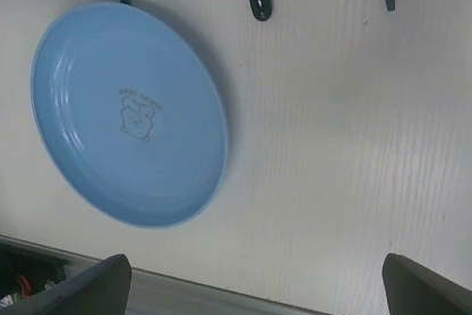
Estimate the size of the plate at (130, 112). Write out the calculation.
Real size ≈ 19.3 cm
Opposite edges: (63, 15), (196, 214)
Size in the image = sqrt((196 - 63)^2 + (214 - 15)^2) = 239 px
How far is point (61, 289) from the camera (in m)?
0.110
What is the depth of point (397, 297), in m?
0.136
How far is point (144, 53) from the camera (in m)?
0.363
